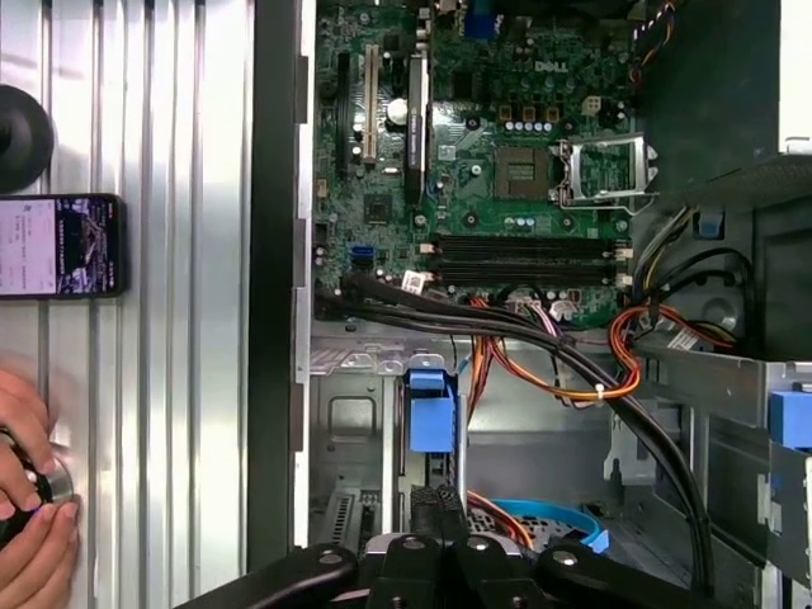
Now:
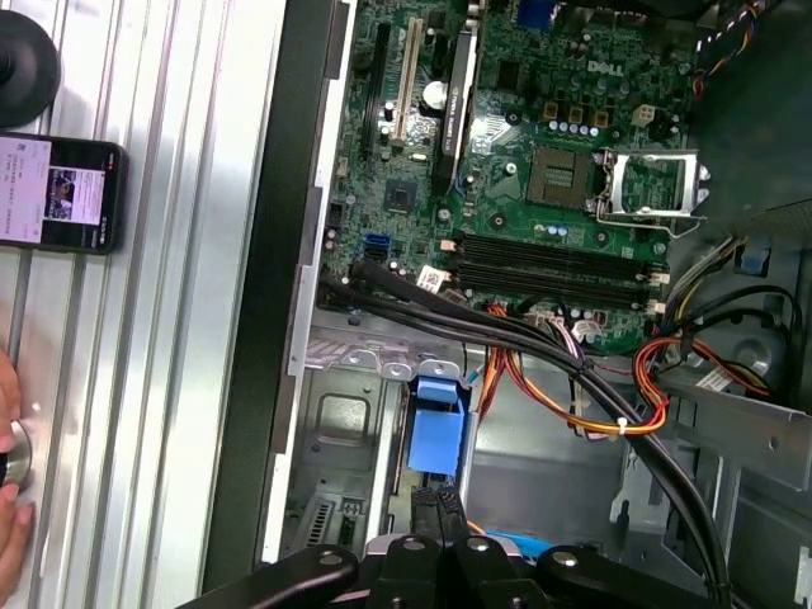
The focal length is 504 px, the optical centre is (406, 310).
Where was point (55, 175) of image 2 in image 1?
[61, 229]
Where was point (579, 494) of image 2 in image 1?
[577, 459]
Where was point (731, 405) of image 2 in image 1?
[695, 360]
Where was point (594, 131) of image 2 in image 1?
[547, 126]
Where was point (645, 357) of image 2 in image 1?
[618, 326]
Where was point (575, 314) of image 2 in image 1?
[551, 295]
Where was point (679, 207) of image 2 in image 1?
[634, 186]
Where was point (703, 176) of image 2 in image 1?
[651, 156]
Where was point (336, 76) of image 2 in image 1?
[305, 121]
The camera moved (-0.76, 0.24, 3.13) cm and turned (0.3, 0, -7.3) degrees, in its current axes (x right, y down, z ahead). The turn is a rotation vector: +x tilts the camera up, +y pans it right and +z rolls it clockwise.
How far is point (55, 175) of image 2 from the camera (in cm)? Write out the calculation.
Match in image 1: (61, 229)
Lens distortion: small
With the camera's turn undone = (61, 229) rotated by (-0.3, 0, 7.3) degrees = (74, 189)
Parallax in x = 74 - 55 = 19 px
Pixels from centre = 74 - 406 = -332 px
Depth = (focal length · move right - pixels from centre · move ahead) / parallax = (504 · (-0.76) - (-332) · 3.13) / 19 = (-383.04 - (-1039.16)) / 19 = 656.12 / 19 = 34.5 cm
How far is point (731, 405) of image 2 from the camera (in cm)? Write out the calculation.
Match in image 1: (695, 360)
Lens distortion: small
With the camera's turn undone = (695, 360) rotated by (-0.3, 0, 7.3) degrees = (686, 399)
Parallax in x = 686 - 731 = -45 px
Pixels from centre = 686 - 406 = 280 px
Depth = (focal length · move right - pixels from centre · move ahead) / parallax = (504 · (-0.76) - 280 · 3.13) / (-45) = (-383.04 - 876.4) / (-45) = -1259.44 / (-45) = 28.0 cm
